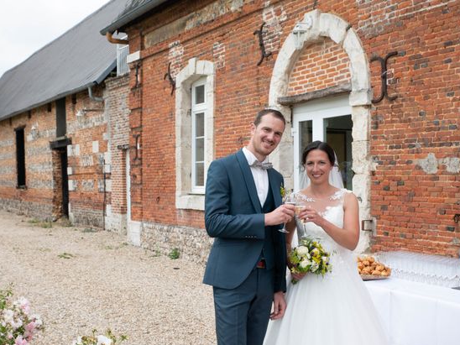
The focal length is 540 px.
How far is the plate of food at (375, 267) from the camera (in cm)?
436.7
